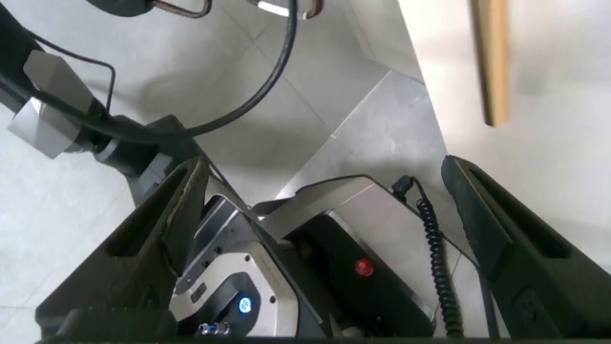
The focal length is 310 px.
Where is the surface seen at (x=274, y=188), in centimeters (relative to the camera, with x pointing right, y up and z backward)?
(-9.7, -5.5, -105.3)

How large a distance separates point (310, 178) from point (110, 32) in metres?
0.642

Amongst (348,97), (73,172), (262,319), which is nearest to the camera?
(262,319)

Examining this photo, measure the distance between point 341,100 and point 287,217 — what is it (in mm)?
406

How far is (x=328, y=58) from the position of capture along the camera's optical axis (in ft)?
2.669

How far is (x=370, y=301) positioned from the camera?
2.033 ft

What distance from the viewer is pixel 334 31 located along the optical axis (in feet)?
2.539

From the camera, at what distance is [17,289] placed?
74.6 cm

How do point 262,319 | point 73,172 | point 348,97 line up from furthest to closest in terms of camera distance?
point 348,97
point 73,172
point 262,319

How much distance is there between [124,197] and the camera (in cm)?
73.6

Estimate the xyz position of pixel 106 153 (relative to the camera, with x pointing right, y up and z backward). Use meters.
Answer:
(-0.349, 0.034, -0.552)

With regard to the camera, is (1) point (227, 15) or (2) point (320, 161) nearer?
(1) point (227, 15)

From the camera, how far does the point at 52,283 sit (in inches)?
30.83

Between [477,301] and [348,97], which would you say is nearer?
[477,301]

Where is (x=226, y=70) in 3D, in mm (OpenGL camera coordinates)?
(-173, 231, -705)

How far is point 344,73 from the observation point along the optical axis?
866 mm

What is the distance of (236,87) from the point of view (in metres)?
0.746

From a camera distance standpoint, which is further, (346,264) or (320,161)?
(320,161)

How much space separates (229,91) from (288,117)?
19.2cm

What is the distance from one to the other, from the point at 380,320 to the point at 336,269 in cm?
12.8

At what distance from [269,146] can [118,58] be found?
0.438 m

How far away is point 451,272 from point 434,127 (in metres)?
0.378

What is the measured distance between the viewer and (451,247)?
0.614 m
